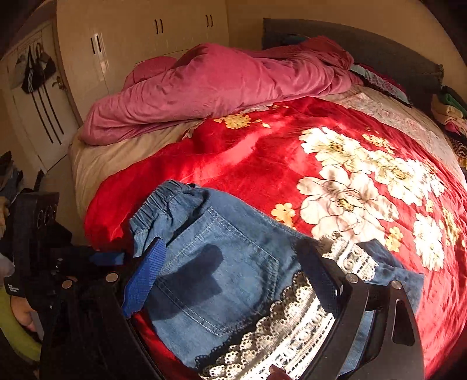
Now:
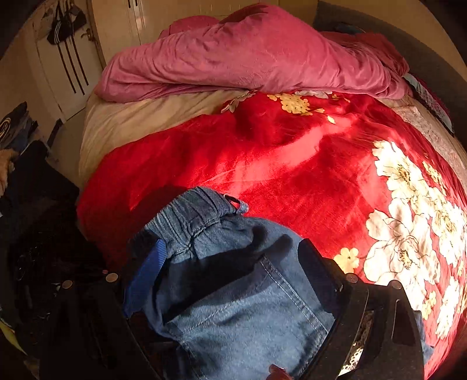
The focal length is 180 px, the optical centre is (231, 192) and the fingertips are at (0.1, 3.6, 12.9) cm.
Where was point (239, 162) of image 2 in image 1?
[196, 168]
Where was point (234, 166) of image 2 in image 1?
[193, 171]
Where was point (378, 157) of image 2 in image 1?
[305, 141]
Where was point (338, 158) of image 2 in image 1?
[268, 150]
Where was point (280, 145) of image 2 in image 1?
[222, 151]
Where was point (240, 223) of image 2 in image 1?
[194, 192]
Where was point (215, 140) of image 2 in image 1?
[179, 158]
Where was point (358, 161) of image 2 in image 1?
[285, 147]
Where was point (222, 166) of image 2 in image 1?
[185, 173]
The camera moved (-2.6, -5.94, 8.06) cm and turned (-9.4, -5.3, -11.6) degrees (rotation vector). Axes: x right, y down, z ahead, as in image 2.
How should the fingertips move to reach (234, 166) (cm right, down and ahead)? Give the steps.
Match in image 1: (193, 171)
Lens distortion: small
Without the rotation = (193, 171) rotated by (9.4, 5.3, 11.6) degrees = (217, 135)
Parallax in y = 135 − 166 = -31 px
Pixels from centre = 135 − 192 = -57 px
Depth = (focal length × move down − pixels from centre × move ahead) / parallax = (180 × (-5.94) − (-57) × 8.06) / (-31) = (-1069.2 − (-459.42)) / (-31) = -609.78 / (-31) = 19.7 cm
Right of the camera = (x − centre x) × depth / focal length = (234 − 231) × 19.7 / 180 = 0.3 cm
Down from the camera = (y − centre y) × depth / focal length = (166 − 192) × 19.7 / 180 = -2.8 cm
From the fingertips = (right, down, depth) − fingertips = (0.3, -2.8, 19.7) − (0.1, 3.6, 12.9) = (0.2, -6.4, 6.8) cm
Between the fingers? no
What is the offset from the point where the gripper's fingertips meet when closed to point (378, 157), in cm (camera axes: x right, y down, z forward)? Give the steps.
Match in image 1: (305, 141)
Lens distortion: too large to triangulate
Estimated depth ≈ 18.7 cm
Right of the camera ≈ 20.8 cm
Down from the camera ≈ -4.9 cm
From the fingertips = (right, down, depth) − fingertips = (20.8, -4.9, 18.7) − (0.1, 3.6, 12.9) = (20.7, -8.5, 5.8) cm
Between the fingers? no
